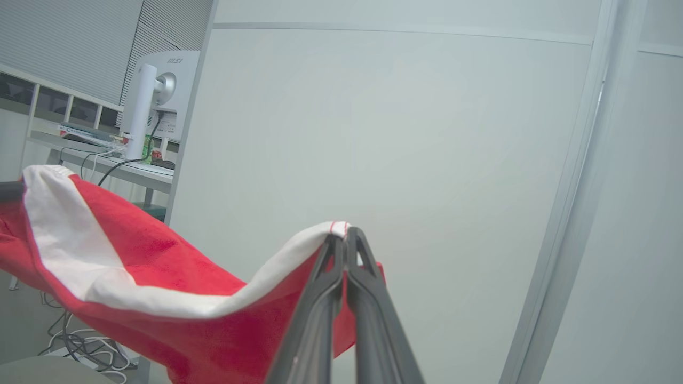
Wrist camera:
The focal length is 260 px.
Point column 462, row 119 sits 48.2 cm from the camera.
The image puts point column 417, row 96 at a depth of 50.7 cm.
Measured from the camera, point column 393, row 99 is 52.1 cm away.
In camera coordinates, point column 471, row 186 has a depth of 48.4 cm.
